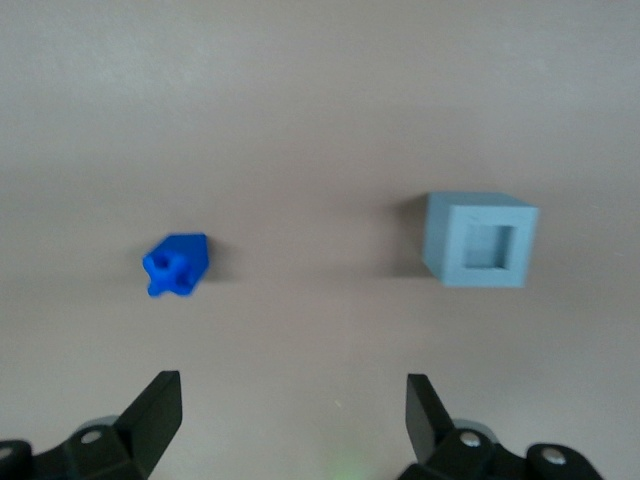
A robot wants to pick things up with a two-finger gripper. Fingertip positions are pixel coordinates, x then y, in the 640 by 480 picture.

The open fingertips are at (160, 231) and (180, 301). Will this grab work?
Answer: Yes

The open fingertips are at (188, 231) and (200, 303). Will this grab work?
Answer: Yes

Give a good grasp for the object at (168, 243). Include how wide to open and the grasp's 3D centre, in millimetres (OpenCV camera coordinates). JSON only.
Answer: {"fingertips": [[165, 231], [177, 301]], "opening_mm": 83, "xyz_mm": [-168, 30, 422]}

